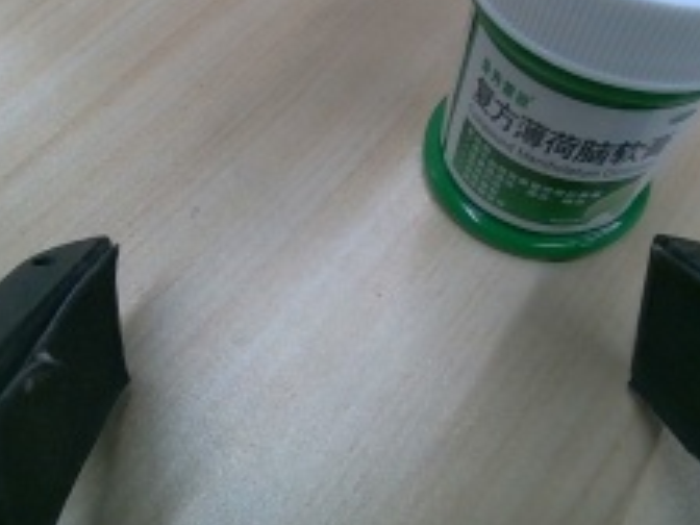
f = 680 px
Question: does the spot at column 201, row 467 sit further than 4.4 cm away from the lens
Return a boolean.
Answer: true

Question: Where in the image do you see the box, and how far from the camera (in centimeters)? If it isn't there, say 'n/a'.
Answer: n/a

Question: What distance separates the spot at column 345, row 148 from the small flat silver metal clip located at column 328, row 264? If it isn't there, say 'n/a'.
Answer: n/a

Question: What's the distance from my viewpoint to the jar located at column 601, row 60? If it isn't there, say 'n/a'.
Answer: 7.3 cm

Question: Which has the lower depth value, the spot at column 554, row 329 or the spot at column 485, row 14?
Answer: the spot at column 485, row 14

